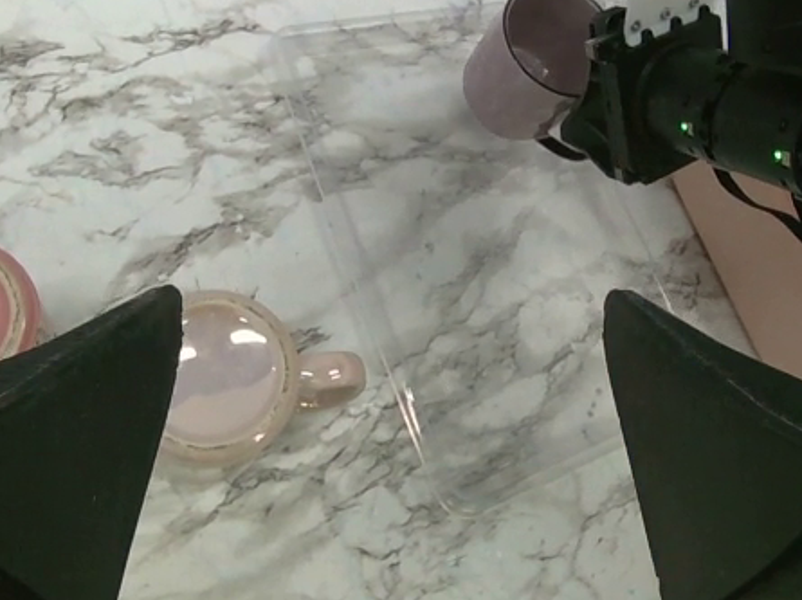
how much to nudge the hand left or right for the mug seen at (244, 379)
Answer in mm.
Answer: Left 78mm
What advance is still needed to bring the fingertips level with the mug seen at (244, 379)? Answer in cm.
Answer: 7.4cm
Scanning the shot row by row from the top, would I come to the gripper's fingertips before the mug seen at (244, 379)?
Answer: Yes
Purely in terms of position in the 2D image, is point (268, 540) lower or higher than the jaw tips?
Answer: Lower
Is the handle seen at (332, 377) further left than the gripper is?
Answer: Yes
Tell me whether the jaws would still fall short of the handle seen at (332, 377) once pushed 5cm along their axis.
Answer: Yes
